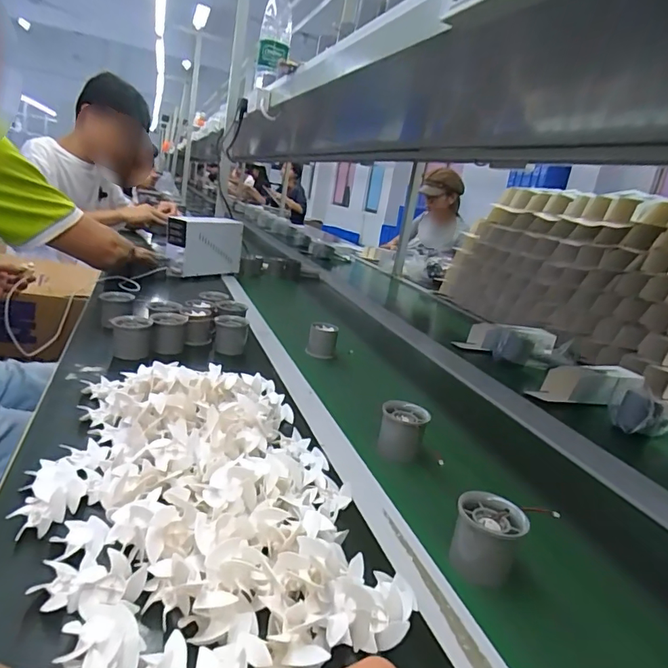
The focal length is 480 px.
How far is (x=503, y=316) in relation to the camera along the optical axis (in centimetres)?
136.5

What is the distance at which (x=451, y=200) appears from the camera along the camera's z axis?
2343mm

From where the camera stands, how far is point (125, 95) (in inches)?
62.79

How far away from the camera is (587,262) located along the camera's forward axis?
1.130 meters

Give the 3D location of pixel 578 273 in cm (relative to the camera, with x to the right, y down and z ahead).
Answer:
(58.7, -14.5, 115.6)

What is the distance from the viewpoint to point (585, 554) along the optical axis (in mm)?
464

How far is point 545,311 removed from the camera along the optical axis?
123.9 cm

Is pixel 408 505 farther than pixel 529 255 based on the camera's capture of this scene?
No

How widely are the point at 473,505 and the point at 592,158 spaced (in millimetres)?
935

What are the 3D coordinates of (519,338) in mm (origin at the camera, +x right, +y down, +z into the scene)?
(393, 9, 1018)

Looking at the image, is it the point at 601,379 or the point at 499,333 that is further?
the point at 499,333

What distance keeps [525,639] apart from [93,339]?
772 mm

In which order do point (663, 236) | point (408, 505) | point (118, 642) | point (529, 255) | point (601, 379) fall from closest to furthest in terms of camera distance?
point (118, 642), point (408, 505), point (601, 379), point (663, 236), point (529, 255)

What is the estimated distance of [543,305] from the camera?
1.245 meters

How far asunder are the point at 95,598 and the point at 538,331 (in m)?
1.037

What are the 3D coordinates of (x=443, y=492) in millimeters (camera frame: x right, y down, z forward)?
(124, 180, 546)

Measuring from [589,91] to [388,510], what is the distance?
3.885 feet

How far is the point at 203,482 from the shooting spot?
402 millimetres

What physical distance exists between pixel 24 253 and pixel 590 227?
63.06 inches

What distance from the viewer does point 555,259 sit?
1.192 meters

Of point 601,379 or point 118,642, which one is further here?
point 601,379

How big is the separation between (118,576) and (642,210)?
3.764 ft

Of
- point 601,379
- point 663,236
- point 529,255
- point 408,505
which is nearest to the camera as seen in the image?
point 408,505
